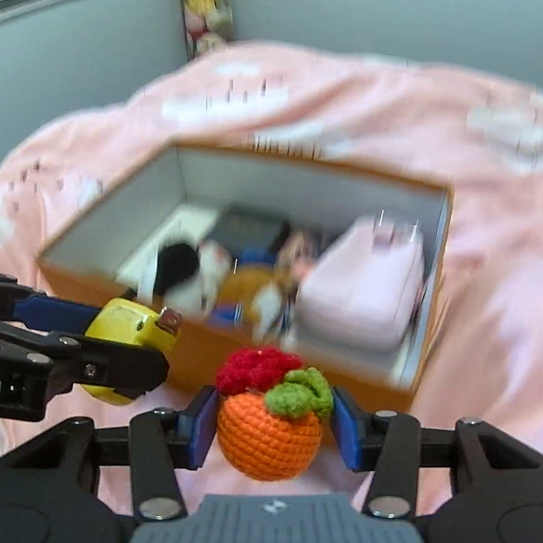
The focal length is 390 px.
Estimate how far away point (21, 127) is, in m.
1.193
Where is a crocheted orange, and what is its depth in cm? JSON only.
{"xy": [269, 434], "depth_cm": 12.1}
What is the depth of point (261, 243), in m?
0.388
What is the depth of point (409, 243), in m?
0.329
